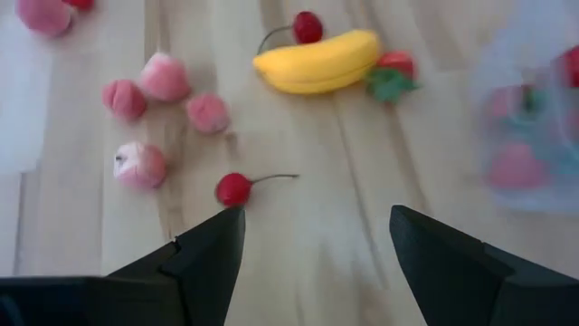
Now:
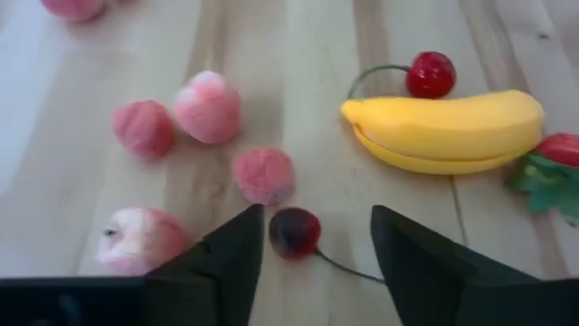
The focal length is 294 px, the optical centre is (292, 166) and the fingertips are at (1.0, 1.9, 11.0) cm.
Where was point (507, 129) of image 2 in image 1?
[352, 53]
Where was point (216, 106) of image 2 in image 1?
[169, 73]
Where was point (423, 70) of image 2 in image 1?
[301, 25]
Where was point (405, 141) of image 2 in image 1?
[294, 74]
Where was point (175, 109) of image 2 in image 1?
[142, 81]
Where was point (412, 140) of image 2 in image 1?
[297, 72]
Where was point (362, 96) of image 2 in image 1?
[266, 51]
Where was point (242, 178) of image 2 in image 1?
[194, 117]
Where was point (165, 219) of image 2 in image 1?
[151, 147]
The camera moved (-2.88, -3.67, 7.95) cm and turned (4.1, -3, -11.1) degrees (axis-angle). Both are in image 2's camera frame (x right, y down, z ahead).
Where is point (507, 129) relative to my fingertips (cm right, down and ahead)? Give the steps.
Same point in image 1: (352, 53)
Lens distortion: small
With the camera's turn undone = (352, 53) rotated by (-4.1, 3, 11.1) degrees = (385, 90)
Disparity in x = 385 - 507 = -122 px
Pixels from centre = 385 - 292 = 93 px
Depth = (focal length * move right - pixels from centre * move ahead) / disparity = (294 * (-2.88) - 93 * 7.95) / (-122) = (-846.72 - 739.35) / (-122) = -1586.07 / (-122) = 13.0 cm
Right of the camera = (x - centre x) * depth / focal length = (507 - 292) * 13.0 / 294 = 9.5 cm
Down from the camera = (y - centre y) * depth / focal length = (129 - 166) * 13.0 / 294 = -1.6 cm
From the fingertips = (right, down, depth) - fingertips = (9.5, -1.6, 13.0) - (1.0, 1.9, 11.0) = (8.5, -3.5, 2.0) cm
Would the fingertips close on that exact spot? no
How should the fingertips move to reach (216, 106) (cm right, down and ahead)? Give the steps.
Same point in image 1: (169, 73)
Lens distortion: small
With the camera's turn undone = (169, 73) rotated by (-4.1, 3, 11.1) degrees = (206, 78)
Disparity in y = 78 - 106 = -28 px
Pixels from centre = 78 - 166 = -88 px
Depth = (focal length * move down - pixels from centre * move ahead) / disparity = (294 * (-3.67) - (-88) * 7.95) / (-28) = (-1078.98 - (-699.6)) / (-28) = -379.38 / (-28) = 13.5 cm
Right of the camera = (x - centre x) * depth / focal length = (216 - 292) * 13.5 / 294 = -3.5 cm
Down from the camera = (y - centre y) * depth / focal length = (106 - 166) * 13.5 / 294 = -2.8 cm
From the fingertips = (right, down, depth) - fingertips = (-3.5, -2.8, 13.5) - (1.0, 1.9, 11.0) = (-4.5, -4.7, 2.5) cm
Would the fingertips close on that exact spot? no
